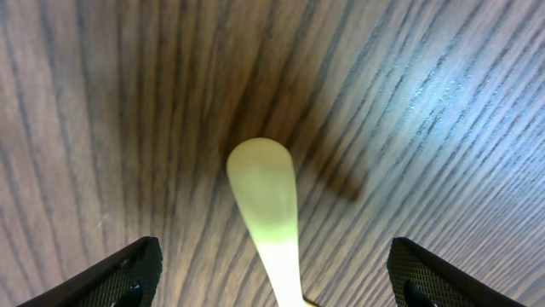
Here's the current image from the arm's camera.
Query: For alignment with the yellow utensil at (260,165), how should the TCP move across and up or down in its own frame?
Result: 0.3 cm left / 2.8 cm up.
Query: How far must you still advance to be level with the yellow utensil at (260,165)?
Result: 1.1 cm.
